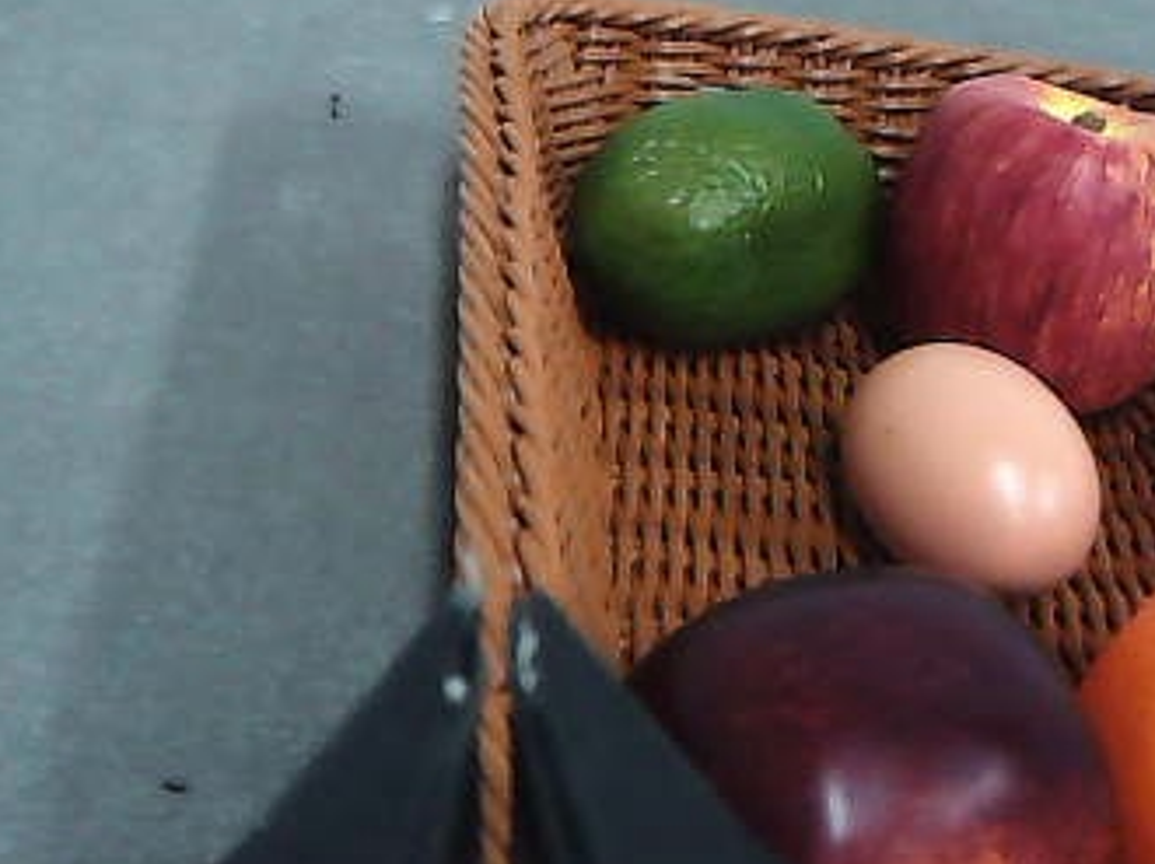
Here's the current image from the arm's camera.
Does the egg near (x=967, y=466) or the green fruit near (x=726, y=204) sit farther from the camera?
=> The green fruit.
The red apple near (x=1062, y=215) is how far from the egg near (x=967, y=466)? Answer in cm.
=> About 6.9 centimeters.
What's the camera's distance to the basket near (x=642, y=484)? Answer in cm.
=> About 32.5 centimeters.
Planning a pinch grasp on the green fruit near (x=726, y=204): how wide is it? Answer in cm.
=> About 7.0 centimeters.
